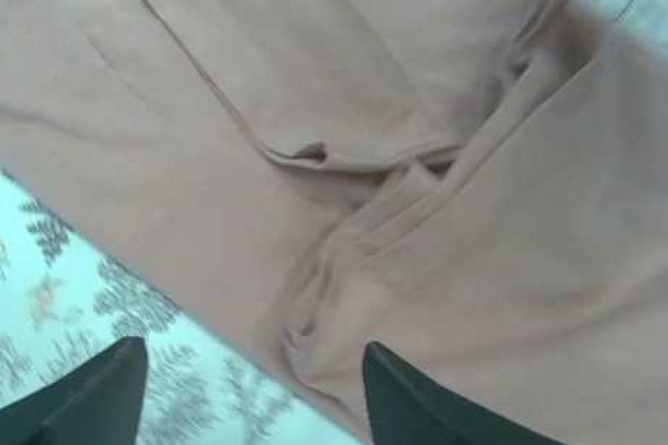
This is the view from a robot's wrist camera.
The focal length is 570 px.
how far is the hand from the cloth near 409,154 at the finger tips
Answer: 162 millimetres
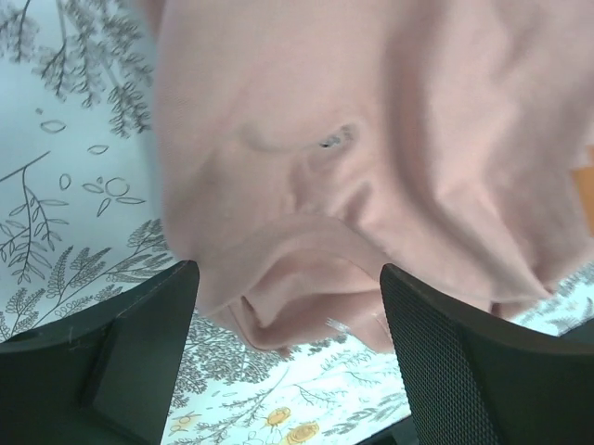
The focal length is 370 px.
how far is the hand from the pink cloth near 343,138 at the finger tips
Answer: 58 millimetres
